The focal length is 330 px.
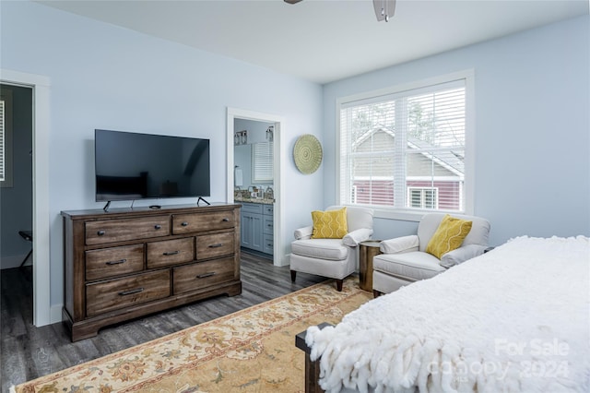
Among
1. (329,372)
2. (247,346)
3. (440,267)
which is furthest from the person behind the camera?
(440,267)

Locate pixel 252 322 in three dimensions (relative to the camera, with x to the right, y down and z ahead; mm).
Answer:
(-372, 1091, 2879)

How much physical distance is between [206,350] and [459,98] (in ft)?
11.8

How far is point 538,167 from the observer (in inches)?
125

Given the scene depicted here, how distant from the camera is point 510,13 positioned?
289cm

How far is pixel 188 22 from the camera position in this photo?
10.1ft

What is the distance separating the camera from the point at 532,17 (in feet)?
9.71

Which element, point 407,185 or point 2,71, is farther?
point 407,185

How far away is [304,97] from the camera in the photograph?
16.1 ft

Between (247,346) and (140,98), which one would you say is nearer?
(247,346)

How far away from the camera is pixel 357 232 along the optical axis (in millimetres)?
3996

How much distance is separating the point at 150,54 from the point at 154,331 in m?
2.66

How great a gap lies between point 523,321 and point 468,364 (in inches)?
13.4

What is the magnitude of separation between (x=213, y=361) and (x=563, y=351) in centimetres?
202

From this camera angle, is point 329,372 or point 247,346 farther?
point 247,346

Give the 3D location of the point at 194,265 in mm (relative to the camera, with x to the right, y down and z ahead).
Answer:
(-990, 673, 3254)

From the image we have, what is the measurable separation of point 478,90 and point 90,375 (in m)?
4.23

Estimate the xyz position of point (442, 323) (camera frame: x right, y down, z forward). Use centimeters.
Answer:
(45, 38, 101)

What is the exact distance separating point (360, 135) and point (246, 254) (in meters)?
2.68

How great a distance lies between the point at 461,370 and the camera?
0.80 metres

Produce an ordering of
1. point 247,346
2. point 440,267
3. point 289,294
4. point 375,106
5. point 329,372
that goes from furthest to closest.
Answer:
point 375,106
point 289,294
point 440,267
point 247,346
point 329,372

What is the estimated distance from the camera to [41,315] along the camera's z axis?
2.79m

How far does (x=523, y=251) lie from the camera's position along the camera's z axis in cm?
207
